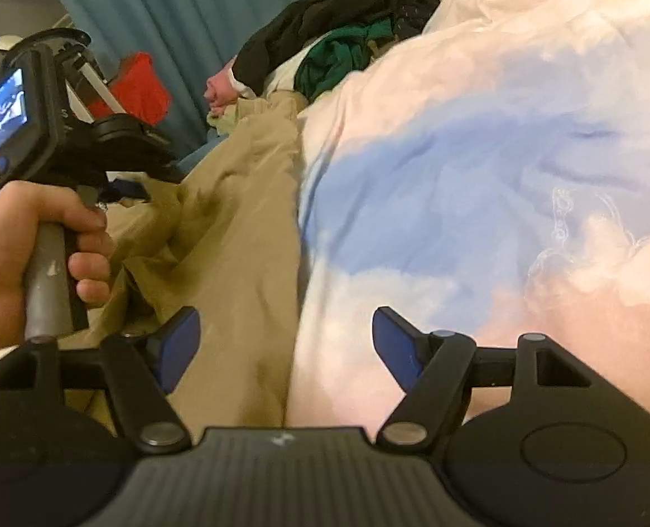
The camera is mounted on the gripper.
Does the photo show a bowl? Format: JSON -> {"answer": false}
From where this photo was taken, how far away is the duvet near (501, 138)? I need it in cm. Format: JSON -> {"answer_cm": 28.2}
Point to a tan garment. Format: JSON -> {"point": [234, 227]}
